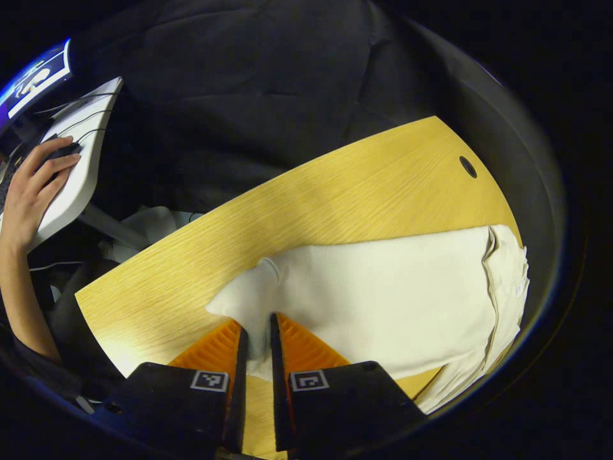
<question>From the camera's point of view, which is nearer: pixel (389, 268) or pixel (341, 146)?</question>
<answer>pixel (389, 268)</answer>
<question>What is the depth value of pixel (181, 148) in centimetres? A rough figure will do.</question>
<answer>63 cm</answer>
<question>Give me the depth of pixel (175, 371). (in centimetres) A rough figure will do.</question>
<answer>5 cm</answer>
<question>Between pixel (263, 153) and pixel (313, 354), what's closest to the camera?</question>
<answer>pixel (313, 354)</answer>
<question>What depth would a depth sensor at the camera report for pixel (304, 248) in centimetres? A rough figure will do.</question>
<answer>15 cm</answer>
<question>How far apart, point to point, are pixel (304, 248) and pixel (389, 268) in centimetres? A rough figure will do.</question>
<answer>8 cm</answer>
